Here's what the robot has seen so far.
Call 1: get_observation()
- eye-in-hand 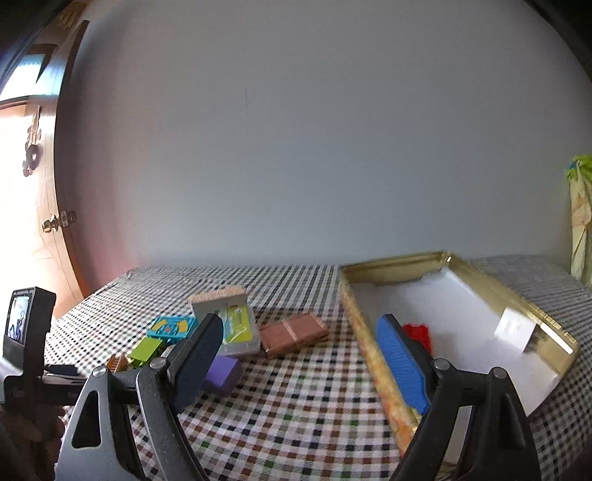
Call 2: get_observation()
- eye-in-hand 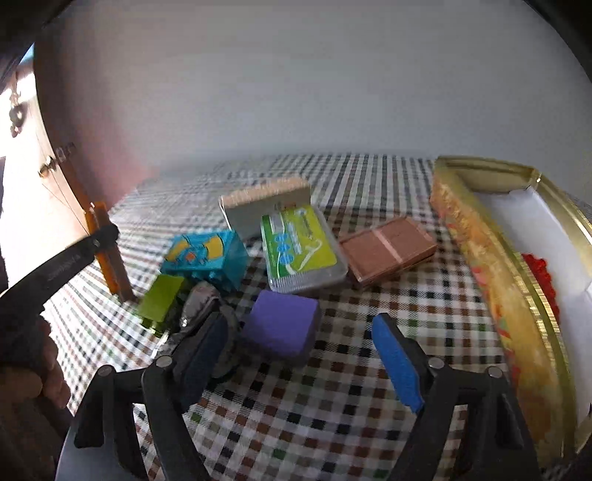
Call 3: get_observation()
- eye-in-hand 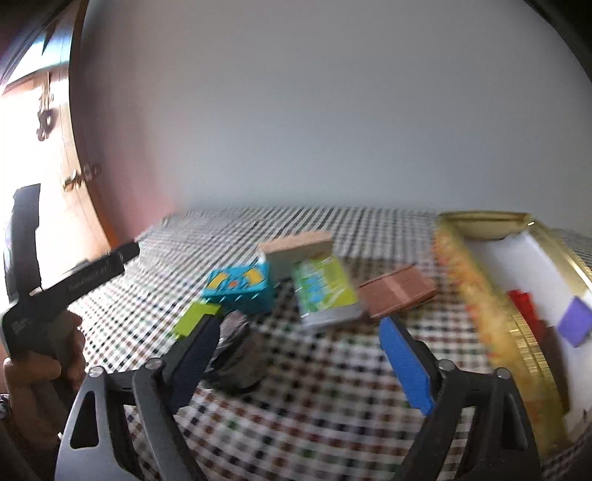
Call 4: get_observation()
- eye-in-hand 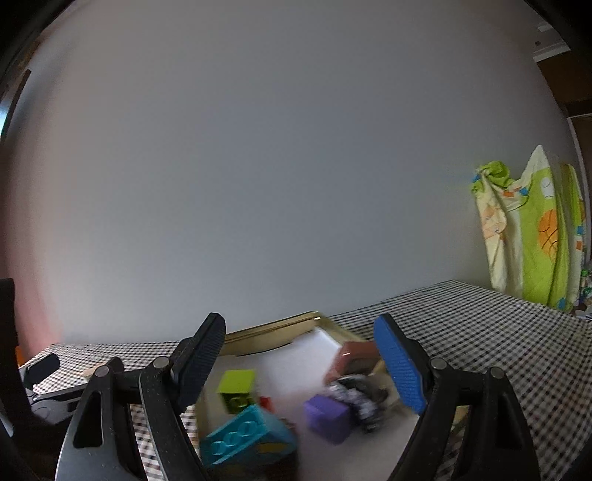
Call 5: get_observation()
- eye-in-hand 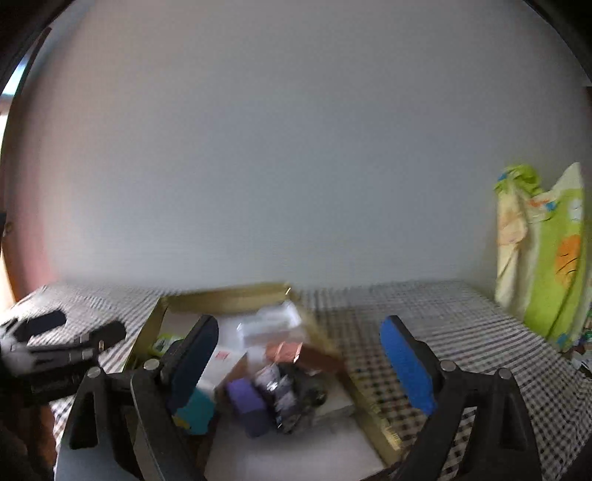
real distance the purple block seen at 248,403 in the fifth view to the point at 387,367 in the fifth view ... 142 mm
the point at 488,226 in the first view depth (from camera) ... 400 mm
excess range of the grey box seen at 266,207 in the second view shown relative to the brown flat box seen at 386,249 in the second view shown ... 40 mm
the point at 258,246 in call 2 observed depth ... 252 mm
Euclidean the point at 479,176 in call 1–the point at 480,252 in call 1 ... 179 mm
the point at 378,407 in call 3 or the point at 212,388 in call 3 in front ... The point at 378,407 in call 3
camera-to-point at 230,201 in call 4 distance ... 411 mm
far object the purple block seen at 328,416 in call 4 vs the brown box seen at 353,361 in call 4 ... The brown box
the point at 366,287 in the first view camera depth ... 334 mm
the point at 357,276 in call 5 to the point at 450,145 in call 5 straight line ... 338 mm
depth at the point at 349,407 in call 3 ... 151 mm
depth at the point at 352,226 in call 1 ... 446 mm
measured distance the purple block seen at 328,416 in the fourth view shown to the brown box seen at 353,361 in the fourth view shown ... 72 mm
